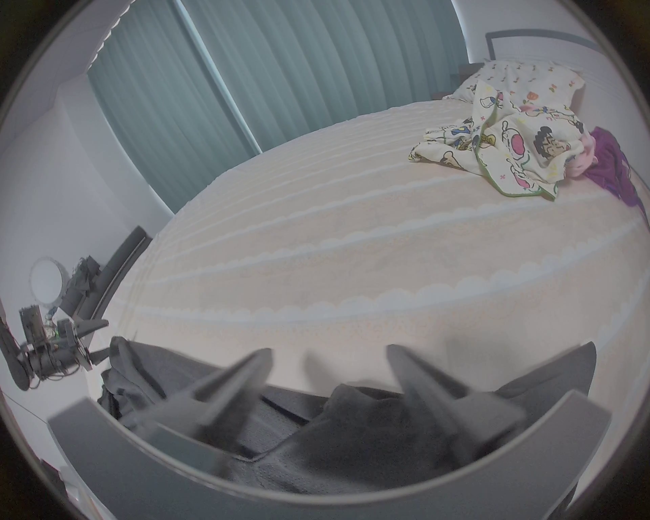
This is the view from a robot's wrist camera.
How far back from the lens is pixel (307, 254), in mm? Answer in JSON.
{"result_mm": 183}
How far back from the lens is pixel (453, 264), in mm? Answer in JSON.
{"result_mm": 117}
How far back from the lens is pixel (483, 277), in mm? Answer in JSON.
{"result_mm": 100}
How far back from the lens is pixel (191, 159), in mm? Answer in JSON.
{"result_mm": 1301}
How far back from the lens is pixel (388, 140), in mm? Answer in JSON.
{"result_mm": 352}
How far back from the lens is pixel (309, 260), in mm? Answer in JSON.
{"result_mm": 176}
